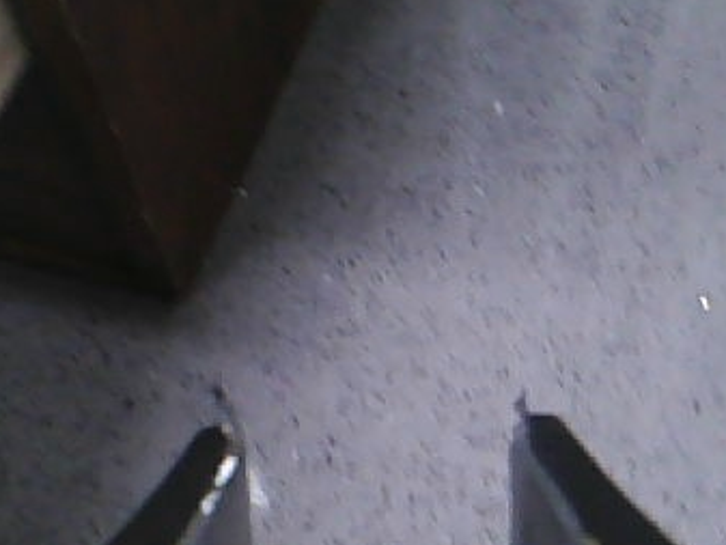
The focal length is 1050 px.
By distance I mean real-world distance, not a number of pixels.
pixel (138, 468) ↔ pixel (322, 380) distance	5.8 centimetres
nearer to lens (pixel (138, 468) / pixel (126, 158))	Pixel (126, 158)
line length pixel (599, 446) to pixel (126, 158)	15.5 centimetres
